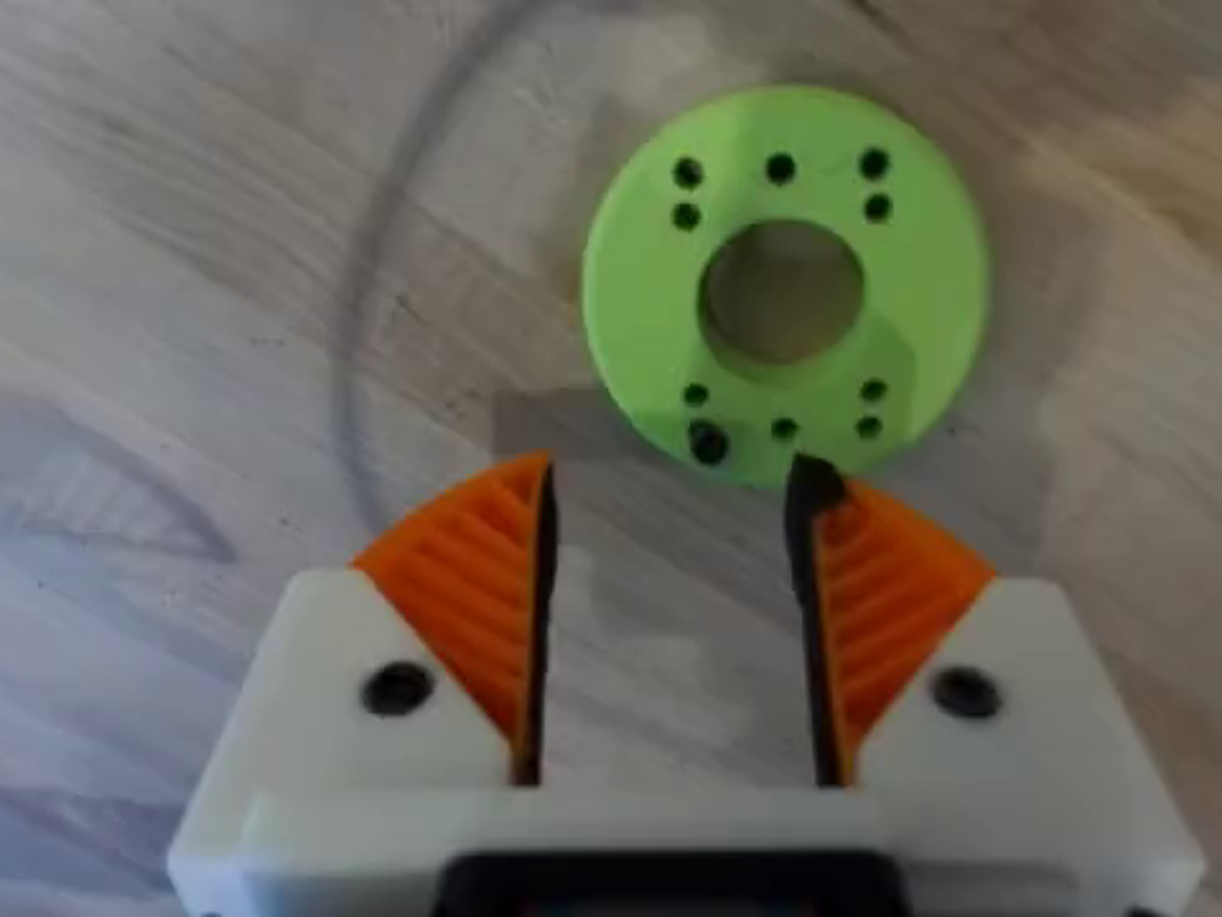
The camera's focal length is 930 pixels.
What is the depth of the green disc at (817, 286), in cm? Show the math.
Physical span ≈ 8.6 cm
Edge pixels: (584, 286), (986, 286)
Apparent span = 986 - 584 = 402 px
Distance = focal length * physical span / apparent span = 930 * 8.6 / 402 = 19.9 cm
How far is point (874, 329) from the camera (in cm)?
20.4
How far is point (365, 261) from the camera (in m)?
0.224
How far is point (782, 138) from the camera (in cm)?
18.9
